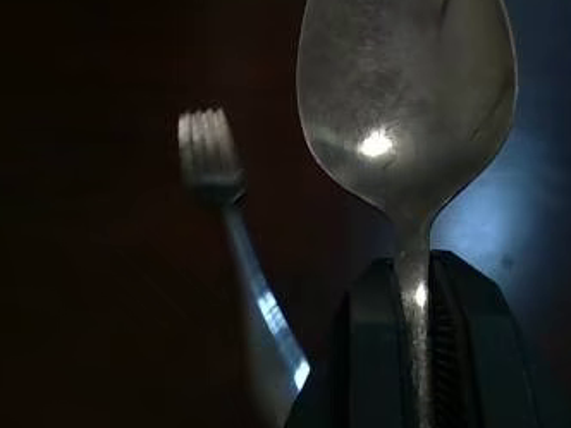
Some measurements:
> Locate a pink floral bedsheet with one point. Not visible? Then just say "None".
None
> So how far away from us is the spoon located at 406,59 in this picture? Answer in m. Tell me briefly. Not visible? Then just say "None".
0.131m, roughly.
